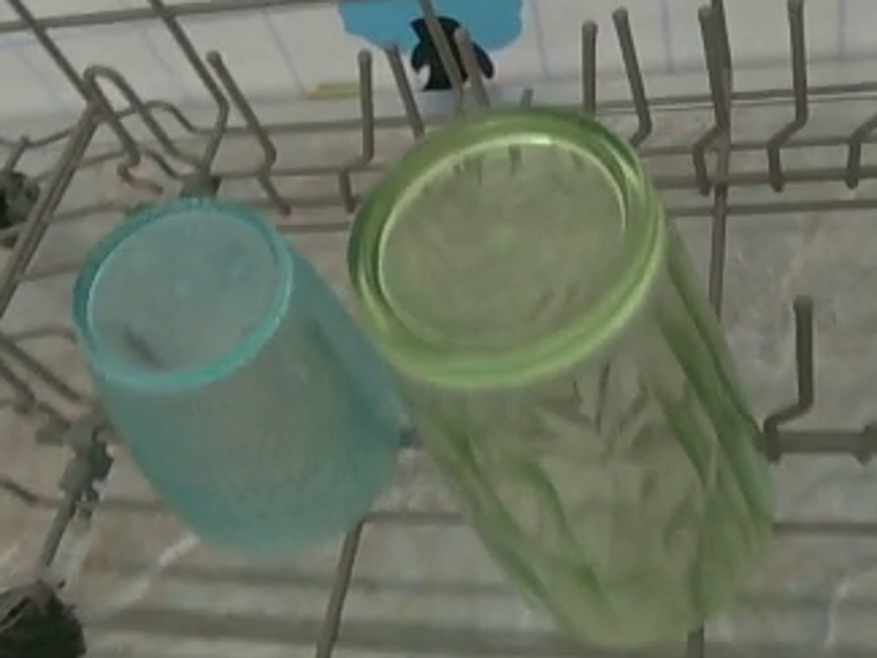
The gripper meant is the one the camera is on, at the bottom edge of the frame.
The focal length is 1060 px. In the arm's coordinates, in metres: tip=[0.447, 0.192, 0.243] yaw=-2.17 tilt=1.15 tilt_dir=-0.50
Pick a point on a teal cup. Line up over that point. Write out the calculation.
Teal cup: at (234, 375)
Where the gripper would land: below the image
Error right in the image ≈ -0.104 m
Error up in the image ≈ 0.100 m
Image right, in the arm's axes = (cos(yaw), sin(yaw)) = (cos(-2.17), sin(-2.17)) = (-0.564, -0.826)
Image up, in the arm's axes = (-sin(yaw), cos(yaw)) = (0.826, -0.564)
Move = error right × image right + error up × image up = -0.104 × (-0.564, -0.826) + 0.100 × (0.826, -0.564) = (0.141, 0.030) m
Goal = tip + move = (0.447, 0.192) + (0.141, 0.030) = (0.588, 0.222) m
Distance to move = √(0.141² + 0.030²) = 0.144 m
Lined up already (within 0.02 m)? 0.144 ≥ 0.02, so no
